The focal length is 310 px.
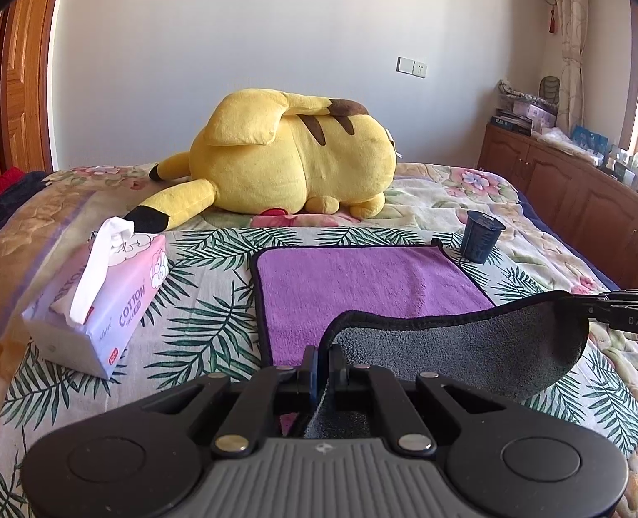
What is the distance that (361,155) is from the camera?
1.758 feet

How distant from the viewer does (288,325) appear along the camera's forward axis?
27.7cm

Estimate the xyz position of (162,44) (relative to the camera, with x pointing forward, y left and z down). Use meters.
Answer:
(1.069, 0.742, -1.034)

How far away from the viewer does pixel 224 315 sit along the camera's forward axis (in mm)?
288

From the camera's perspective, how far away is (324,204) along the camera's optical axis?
0.56 meters

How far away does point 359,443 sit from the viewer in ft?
0.19

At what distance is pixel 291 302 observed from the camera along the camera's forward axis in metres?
0.31

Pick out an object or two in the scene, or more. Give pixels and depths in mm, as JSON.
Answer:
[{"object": "pink tissue pack", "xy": [101, 291], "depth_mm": 206}, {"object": "large yellow plush toy", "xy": [289, 155], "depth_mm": 504}, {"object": "grey underside", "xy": [468, 346], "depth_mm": 187}]

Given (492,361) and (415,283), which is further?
(415,283)

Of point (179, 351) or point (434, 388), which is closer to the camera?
point (434, 388)

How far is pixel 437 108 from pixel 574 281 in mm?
1354

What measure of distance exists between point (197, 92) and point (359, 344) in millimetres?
1510

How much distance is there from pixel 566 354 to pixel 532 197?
58.50 inches

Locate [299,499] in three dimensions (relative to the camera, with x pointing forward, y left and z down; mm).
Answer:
(41, 4, 41)

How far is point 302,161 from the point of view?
0.52 meters

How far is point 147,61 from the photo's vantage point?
43.10 inches

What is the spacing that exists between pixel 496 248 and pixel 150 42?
1.62 m

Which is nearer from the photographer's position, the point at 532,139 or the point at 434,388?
the point at 434,388
